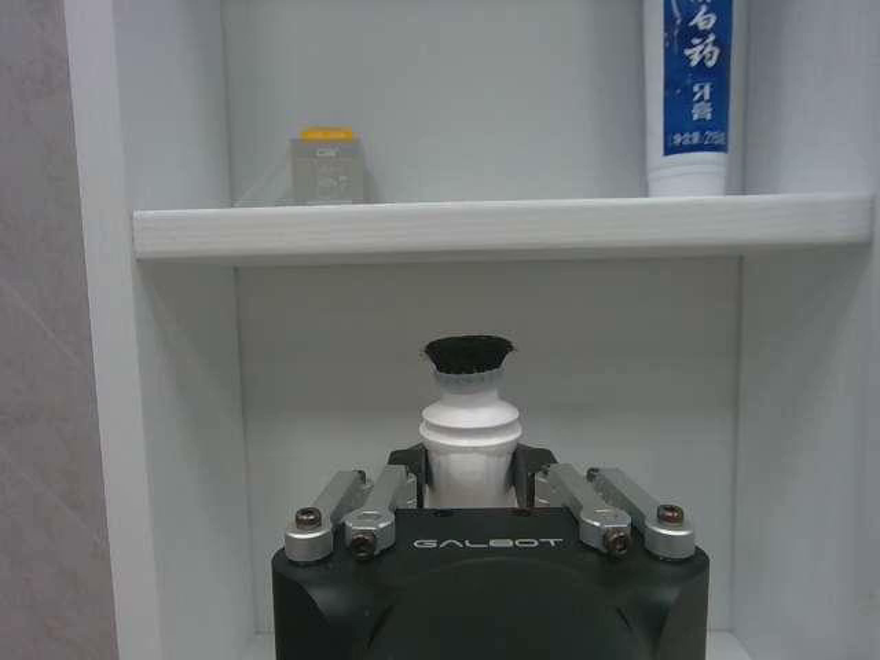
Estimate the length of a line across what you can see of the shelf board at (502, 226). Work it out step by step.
Real size ≈ 1.7 cm
Edges: (502, 202), (503, 252)
Size in pixels = √((503 − 502)² + (252 − 202)²) = 50 px
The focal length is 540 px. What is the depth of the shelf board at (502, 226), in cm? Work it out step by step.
Depth = focal length × real size ÷ size in pixels = 540 × 1.7 ÷ 50 = 18.4 cm
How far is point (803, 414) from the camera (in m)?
0.230
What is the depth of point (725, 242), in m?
0.191
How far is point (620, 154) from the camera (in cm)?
27.7
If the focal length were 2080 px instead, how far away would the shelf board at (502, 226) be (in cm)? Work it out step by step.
Depth = focal length × real size ÷ size in pixels = 2080 × 1.7 ÷ 50 = 70.7 cm
